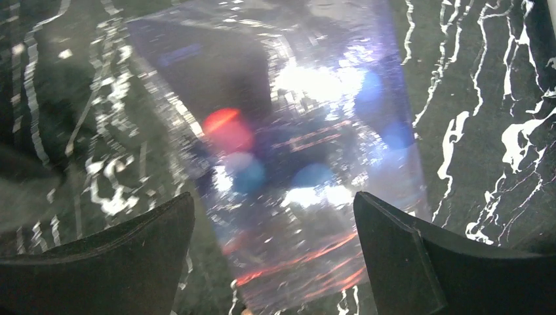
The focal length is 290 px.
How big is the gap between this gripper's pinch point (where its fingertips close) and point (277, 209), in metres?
0.069

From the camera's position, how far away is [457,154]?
0.710ft

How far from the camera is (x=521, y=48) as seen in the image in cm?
19.9

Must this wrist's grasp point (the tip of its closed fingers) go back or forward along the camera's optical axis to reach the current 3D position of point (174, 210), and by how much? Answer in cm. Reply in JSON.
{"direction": "back", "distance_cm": 3.0}

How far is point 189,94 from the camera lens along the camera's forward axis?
189 mm

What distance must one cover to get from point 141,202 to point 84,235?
0.050 meters

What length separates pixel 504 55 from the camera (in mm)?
200

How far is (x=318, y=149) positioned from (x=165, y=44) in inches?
4.83

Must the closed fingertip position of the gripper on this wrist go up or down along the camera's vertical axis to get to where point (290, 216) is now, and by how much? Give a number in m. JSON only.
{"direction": "down", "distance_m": 0.026}

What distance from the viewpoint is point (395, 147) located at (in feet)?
0.689

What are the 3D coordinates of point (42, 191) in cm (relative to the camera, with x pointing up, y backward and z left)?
(-2.2, -19.5, 16.4)

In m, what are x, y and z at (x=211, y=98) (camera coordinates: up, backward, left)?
(0.041, -0.190, 0.045)

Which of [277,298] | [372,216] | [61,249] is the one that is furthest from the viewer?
[277,298]

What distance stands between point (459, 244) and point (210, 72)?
165 mm

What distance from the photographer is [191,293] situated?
228mm

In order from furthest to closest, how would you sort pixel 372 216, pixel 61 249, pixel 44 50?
pixel 44 50
pixel 372 216
pixel 61 249

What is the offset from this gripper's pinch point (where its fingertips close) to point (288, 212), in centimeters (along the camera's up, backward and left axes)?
(-2.2, -6.7, -1.5)

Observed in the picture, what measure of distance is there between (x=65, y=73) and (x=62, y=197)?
0.085 metres

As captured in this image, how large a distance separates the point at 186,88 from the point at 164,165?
0.056 metres

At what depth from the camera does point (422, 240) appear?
0.081 meters

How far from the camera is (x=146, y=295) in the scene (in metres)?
0.094

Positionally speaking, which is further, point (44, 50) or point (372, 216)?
point (44, 50)

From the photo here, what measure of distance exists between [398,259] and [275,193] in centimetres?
12.5

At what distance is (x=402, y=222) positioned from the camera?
98mm

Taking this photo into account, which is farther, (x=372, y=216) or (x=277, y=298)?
(x=277, y=298)

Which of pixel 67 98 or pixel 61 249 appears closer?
pixel 61 249

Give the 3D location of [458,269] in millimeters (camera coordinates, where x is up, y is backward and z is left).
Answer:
(-25, -64, -41)
